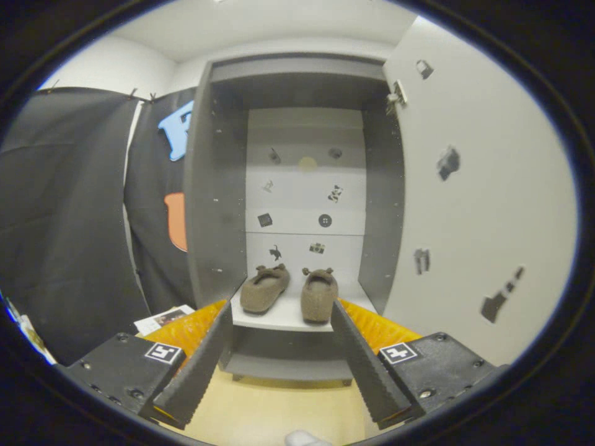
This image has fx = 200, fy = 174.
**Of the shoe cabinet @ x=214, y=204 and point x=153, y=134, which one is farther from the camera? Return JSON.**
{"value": "point x=153, y=134"}

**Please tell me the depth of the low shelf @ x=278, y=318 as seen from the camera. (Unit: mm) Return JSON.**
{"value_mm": 361}

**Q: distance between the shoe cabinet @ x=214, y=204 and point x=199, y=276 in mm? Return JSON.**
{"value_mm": 169}

